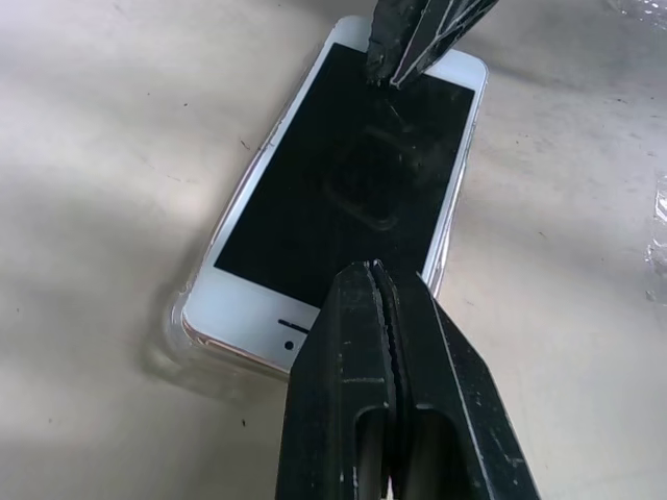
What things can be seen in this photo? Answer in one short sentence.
A white smartphone in a clear case lies on a pale surface, with dark gripper fingers over it and bits of clear plastic at the right edge.
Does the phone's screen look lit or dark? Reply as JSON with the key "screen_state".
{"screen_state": "dark"}
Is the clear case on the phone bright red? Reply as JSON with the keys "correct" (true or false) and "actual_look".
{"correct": false, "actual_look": "clear and see-through"}
Pixel [435, 170] and the flat white smartphone at pixel [344, 198]: distance?
3.2 cm
